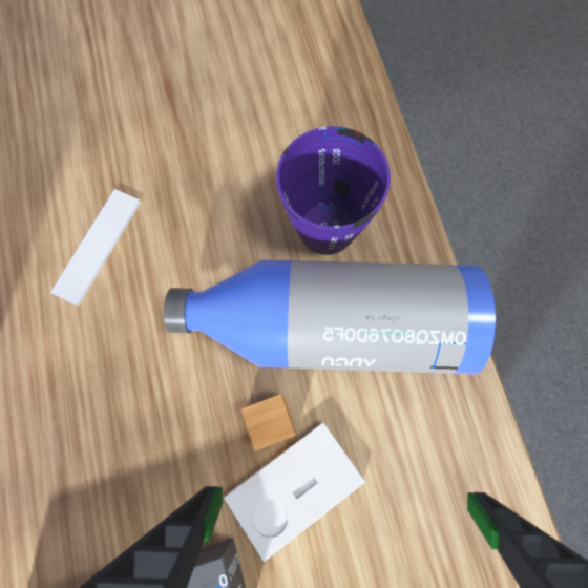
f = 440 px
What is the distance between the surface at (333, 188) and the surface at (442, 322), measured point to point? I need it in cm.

13.2 cm

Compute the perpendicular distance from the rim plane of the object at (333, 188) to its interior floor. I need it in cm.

7.9 cm

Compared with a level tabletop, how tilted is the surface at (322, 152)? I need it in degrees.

82°

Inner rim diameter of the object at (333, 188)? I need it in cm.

6.4 cm

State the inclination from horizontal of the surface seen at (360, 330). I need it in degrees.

25°

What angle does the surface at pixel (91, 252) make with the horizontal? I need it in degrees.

0°

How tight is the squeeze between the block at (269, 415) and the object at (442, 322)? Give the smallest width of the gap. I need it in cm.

1.7 cm

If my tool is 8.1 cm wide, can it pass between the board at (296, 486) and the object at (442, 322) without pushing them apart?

no

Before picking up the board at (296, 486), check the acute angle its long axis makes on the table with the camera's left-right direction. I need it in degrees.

36°

